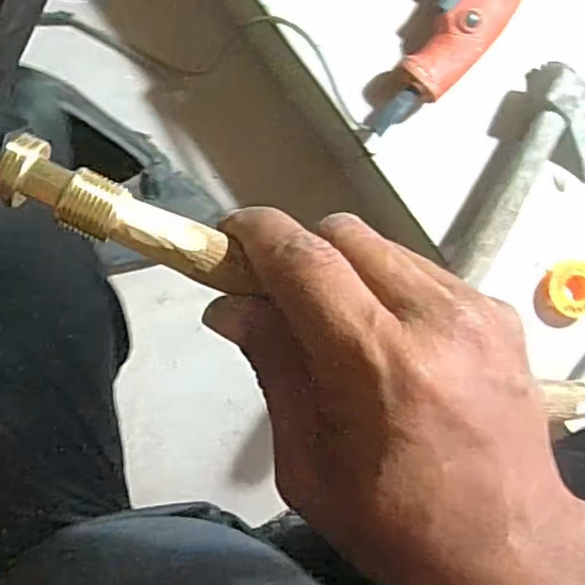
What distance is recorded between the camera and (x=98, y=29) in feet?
2.073

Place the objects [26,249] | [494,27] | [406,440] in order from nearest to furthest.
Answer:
1. [406,440]
2. [26,249]
3. [494,27]

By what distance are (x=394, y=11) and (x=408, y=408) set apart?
18.43 inches

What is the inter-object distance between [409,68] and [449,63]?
0.109 feet

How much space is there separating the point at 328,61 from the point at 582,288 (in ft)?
1.012

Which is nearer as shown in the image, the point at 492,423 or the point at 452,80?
the point at 492,423

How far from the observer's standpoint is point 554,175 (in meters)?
0.592

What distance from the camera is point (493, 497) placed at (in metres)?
0.191

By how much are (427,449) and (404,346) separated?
2.7 cm

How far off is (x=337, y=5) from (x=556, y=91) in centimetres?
20.4

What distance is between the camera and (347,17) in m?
0.551

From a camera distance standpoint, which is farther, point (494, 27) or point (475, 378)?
point (494, 27)

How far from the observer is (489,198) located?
21.58 inches

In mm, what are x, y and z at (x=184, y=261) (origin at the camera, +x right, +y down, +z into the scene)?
(-35, -11, 211)

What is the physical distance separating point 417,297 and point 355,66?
16.45 inches

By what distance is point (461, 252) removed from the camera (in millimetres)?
551

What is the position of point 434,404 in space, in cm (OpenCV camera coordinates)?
(3.8, 2.9, 17.6)

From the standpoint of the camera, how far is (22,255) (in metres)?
0.327

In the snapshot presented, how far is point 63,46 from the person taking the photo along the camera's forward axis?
23.18 inches

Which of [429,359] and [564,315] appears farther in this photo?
[564,315]

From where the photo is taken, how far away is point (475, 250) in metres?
0.544

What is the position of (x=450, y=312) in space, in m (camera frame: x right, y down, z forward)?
(0.045, 0.005, 0.187)

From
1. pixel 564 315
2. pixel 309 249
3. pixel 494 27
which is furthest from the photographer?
pixel 564 315
